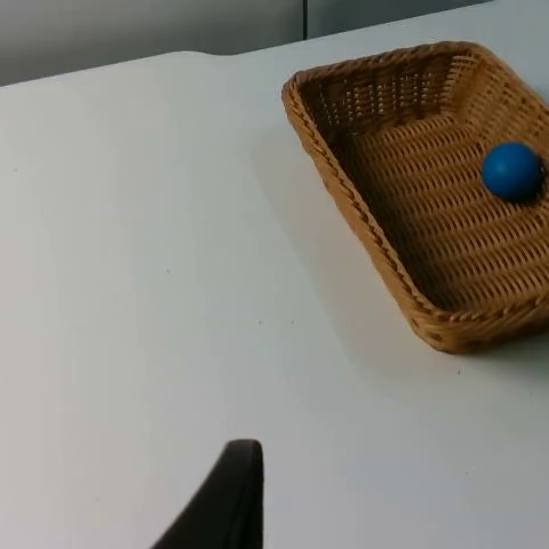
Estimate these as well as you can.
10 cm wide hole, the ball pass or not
yes
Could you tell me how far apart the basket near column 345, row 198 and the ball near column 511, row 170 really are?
Around 15.2 cm, point to point.
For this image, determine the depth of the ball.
Roughly 56.4 cm.
